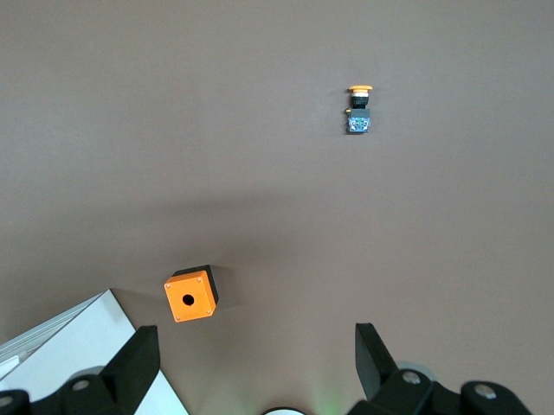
The nearer to the camera, of the surface at <236, 102> and the surface at <253, 339>, is the surface at <236, 102>.
The camera's distance to the surface at <431, 150> comes out to 23.5 inches.
Seen from the camera, the surface at <428, 152> lies at a depth of 23.6 inches.
Measured point to point, the surface at <253, 339> and the surface at <108, 325> are 10.8 inches apart.
From the viewpoint of this photo, the surface at <12, 269> is 26.1 inches away.
From where the picture was taken, the surface at <108, 325> is about 24.0 inches away.
